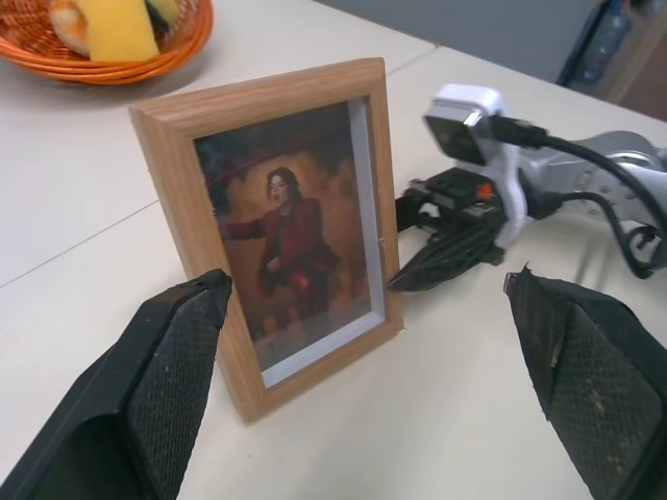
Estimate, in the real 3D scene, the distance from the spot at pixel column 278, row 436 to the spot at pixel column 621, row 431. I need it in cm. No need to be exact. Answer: 18
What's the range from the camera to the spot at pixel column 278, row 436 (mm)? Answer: 216
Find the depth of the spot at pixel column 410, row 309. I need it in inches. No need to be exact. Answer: 11
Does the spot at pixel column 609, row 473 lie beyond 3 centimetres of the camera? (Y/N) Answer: Y
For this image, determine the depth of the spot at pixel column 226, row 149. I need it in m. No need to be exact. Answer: 0.17
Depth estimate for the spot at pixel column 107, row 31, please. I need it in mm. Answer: 373
